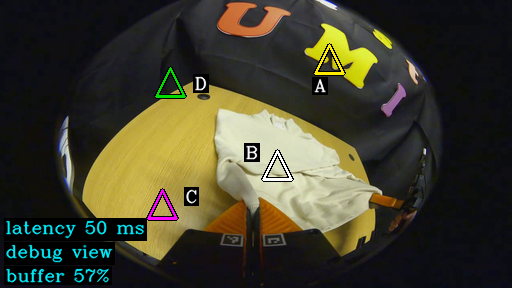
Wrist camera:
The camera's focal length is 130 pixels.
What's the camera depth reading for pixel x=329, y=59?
13.9 inches.
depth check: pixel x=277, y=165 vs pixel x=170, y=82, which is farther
That's pixel x=170, y=82.
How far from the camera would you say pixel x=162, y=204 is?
I'd say 6.5 inches.
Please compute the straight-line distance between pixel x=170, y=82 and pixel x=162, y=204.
Around 28.1 inches, point to point.
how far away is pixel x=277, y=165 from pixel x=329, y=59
Close to 20.6 inches.
